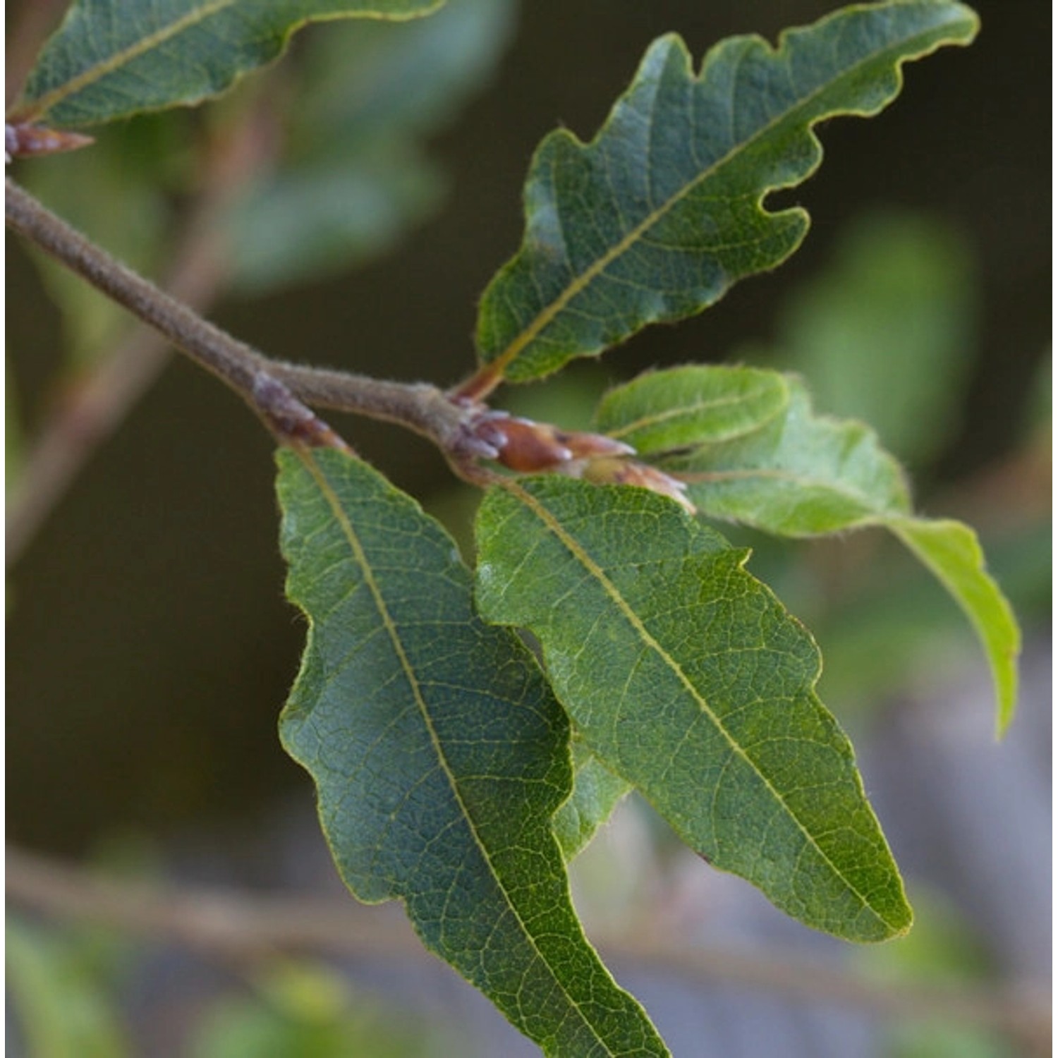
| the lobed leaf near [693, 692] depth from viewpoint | 6.1 inches |
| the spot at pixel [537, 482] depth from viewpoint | 6.6 inches |
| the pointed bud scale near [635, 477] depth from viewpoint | 6.7 inches |
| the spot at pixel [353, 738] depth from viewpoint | 6.2 inches |
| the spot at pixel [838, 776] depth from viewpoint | 6.0 inches |
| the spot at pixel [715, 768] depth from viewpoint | 6.1 inches |
